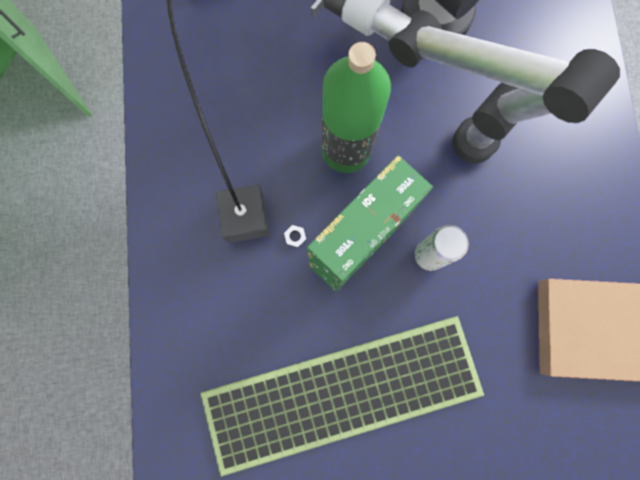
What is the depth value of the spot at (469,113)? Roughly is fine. The camera's distance to the spot at (469,113) comes out to 884 mm.
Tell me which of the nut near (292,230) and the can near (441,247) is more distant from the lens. When the nut near (292,230) and the can near (441,247) are compared by camera distance, the farther is the nut.
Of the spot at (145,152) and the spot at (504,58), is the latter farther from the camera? no
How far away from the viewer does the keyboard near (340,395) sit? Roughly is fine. The keyboard near (340,395) lies at roughly 789 mm from the camera.
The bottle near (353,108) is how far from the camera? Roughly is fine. Looking through the camera, the bottle near (353,108) is about 623 mm away.
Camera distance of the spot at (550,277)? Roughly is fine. The depth at the spot at (550,277) is 836 mm.
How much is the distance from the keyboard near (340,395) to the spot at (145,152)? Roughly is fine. The distance from the keyboard near (340,395) to the spot at (145,152) is 532 mm.
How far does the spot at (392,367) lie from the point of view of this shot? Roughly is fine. The picture puts the spot at (392,367) at a depth of 797 mm.
